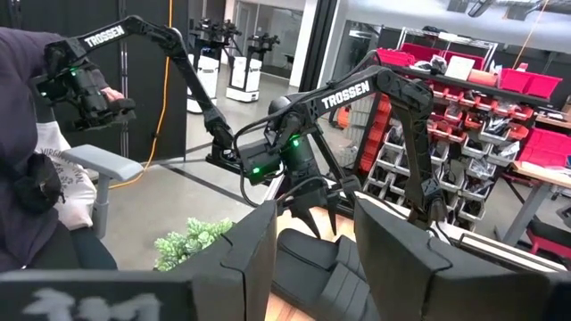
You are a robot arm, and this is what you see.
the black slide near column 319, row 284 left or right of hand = right
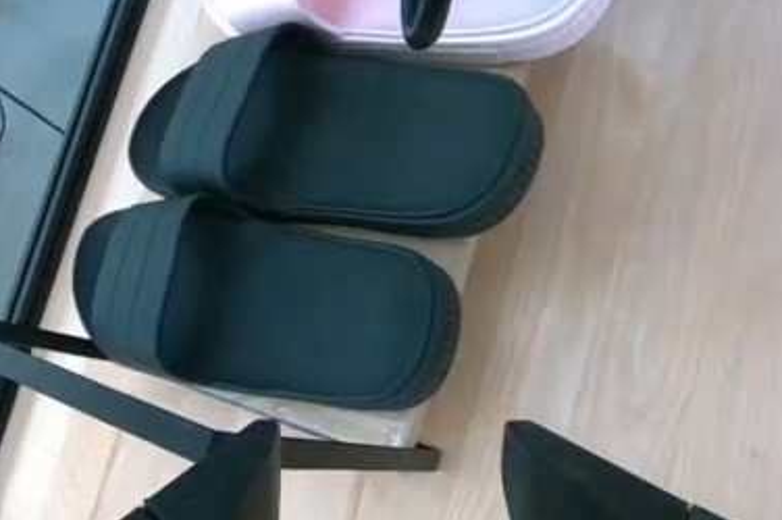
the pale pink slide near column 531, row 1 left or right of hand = right
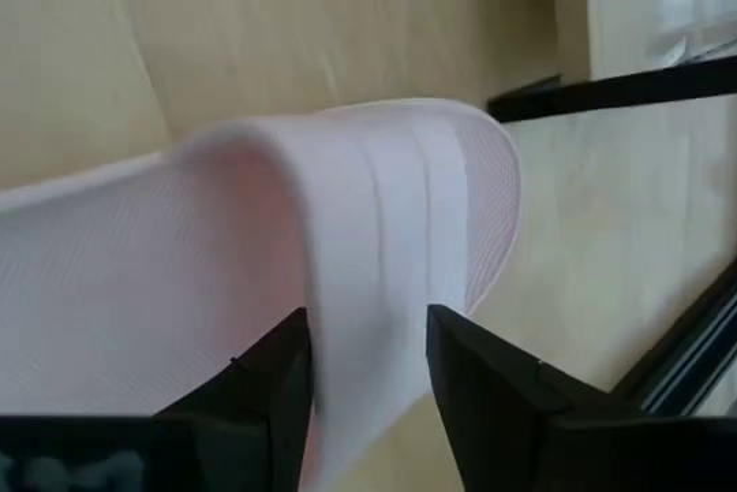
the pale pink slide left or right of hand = left
